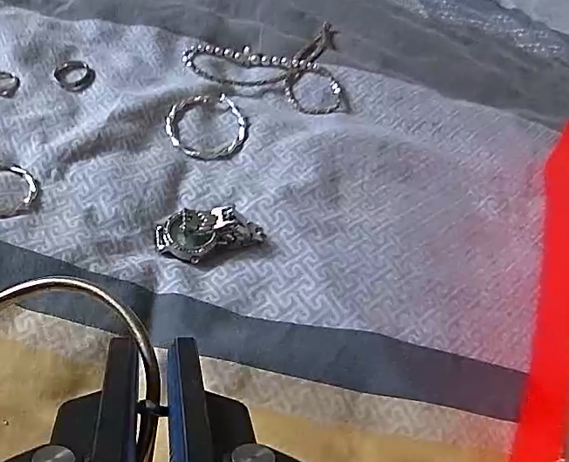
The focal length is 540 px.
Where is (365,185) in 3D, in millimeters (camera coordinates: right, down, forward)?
(40, -22, 259)

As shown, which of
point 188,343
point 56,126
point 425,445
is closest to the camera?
point 188,343

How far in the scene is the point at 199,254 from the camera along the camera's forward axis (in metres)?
0.214

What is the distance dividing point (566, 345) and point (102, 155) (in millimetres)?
216

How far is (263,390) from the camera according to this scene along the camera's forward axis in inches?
7.15

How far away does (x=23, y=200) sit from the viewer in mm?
209

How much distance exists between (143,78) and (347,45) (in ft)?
0.478

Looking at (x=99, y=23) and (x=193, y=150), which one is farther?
(x=99, y=23)

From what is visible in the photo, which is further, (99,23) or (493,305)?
(99,23)

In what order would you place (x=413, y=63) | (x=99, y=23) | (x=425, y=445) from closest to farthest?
(x=425, y=445) → (x=99, y=23) → (x=413, y=63)

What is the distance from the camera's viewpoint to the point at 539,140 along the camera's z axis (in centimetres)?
32.2

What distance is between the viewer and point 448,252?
24.3cm

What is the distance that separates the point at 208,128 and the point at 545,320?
0.608ft

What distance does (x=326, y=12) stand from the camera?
0.384 metres

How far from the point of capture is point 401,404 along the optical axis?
189 millimetres

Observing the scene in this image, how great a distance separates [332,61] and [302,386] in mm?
219

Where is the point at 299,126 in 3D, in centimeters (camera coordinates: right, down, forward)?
(0.9, -5.4, 28.1)

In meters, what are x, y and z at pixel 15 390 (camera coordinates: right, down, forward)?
(-0.087, 0.055, 0.157)

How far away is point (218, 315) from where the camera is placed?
0.198 metres

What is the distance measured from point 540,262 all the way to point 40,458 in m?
0.248

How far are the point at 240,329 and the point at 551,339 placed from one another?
0.129 m

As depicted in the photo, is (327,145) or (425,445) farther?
(327,145)

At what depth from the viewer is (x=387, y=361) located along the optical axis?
0.655 feet
